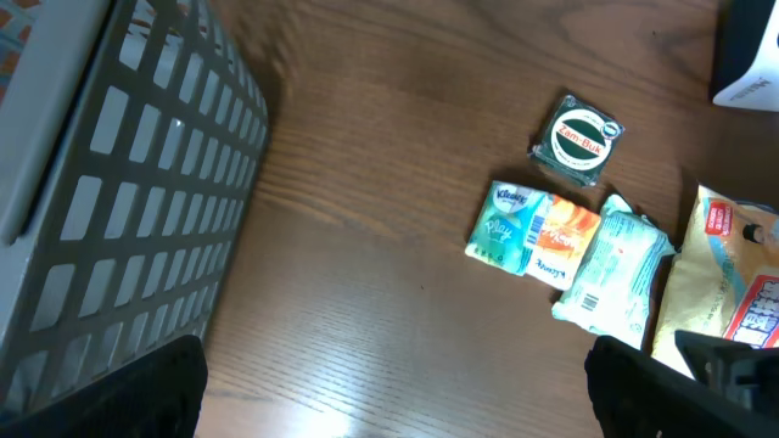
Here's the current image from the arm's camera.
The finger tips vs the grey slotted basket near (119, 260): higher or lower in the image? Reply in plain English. The finger tips are lower in the image.
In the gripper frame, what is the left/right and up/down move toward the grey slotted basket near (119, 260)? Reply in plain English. Aligning the claw with the grey slotted basket near (119, 260) in the tool frame takes 5.3 inches to the left and 1.2 inches down.
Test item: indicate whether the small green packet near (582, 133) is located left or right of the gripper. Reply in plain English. With respect to the fingers, the small green packet near (582, 133) is located on the right.
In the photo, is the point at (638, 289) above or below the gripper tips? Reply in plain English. The point at (638, 289) appears above the gripper tips in the photo.
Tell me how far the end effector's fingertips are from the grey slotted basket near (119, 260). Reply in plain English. Measured at the fingertips, my distance to the grey slotted basket is 6.5 inches.
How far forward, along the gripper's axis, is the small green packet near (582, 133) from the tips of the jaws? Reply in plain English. The gripper's remaining advance to be level with the small green packet near (582, 133) is 11.2 inches.
